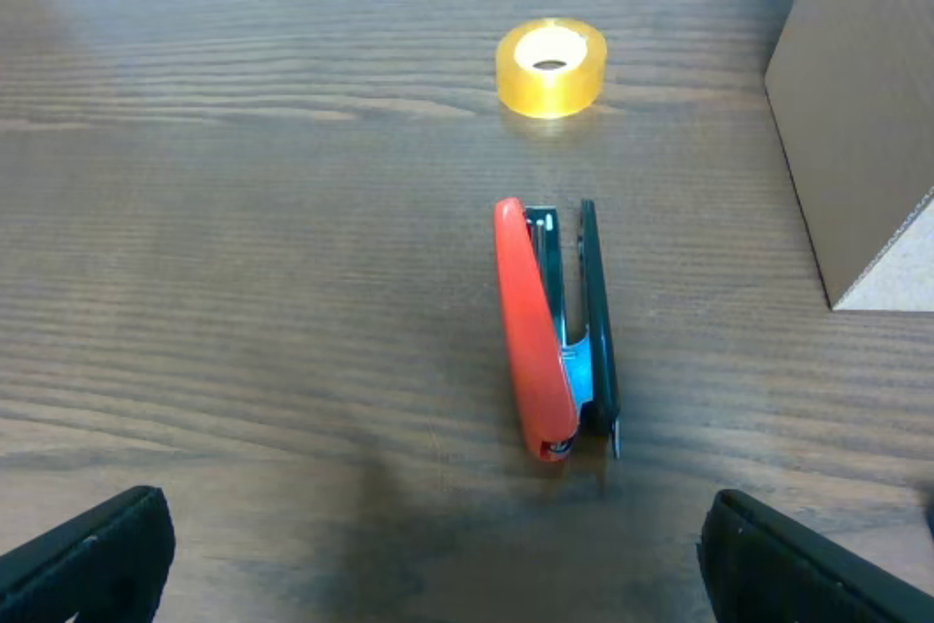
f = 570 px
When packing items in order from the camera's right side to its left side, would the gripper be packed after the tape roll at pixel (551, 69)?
yes
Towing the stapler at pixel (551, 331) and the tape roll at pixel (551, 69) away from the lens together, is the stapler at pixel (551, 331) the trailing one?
yes
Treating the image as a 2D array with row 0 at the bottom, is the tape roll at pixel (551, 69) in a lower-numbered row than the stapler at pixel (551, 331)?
no
